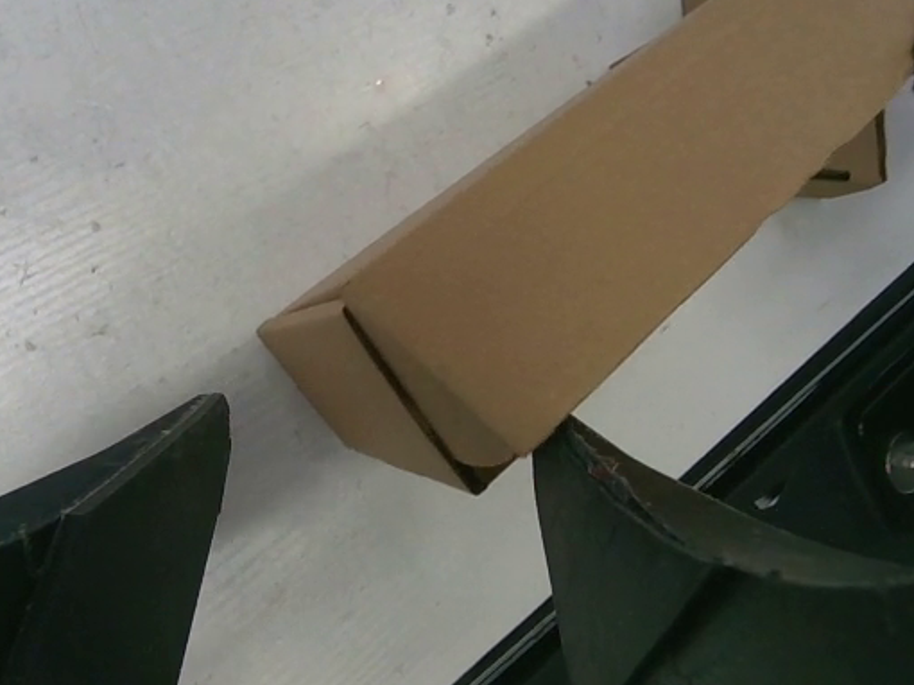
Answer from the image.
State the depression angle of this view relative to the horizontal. approximately 63 degrees
